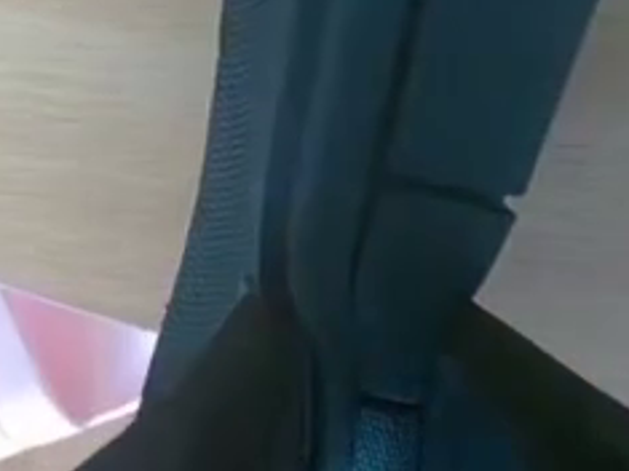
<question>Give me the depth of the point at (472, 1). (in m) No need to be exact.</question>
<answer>The camera is 0.09 meters from the point at (472, 1).</answer>
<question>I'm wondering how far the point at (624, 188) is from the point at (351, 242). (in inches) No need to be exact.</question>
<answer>Around 3 inches.</answer>
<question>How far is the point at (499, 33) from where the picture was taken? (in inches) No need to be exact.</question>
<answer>Estimated at 4 inches.</answer>
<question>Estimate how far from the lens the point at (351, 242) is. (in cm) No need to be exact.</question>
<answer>I'd estimate 10 centimeters.</answer>
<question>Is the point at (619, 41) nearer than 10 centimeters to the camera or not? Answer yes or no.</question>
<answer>No</answer>
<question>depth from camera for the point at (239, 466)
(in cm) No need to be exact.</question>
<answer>It's roughly 6 centimeters from the lens.</answer>
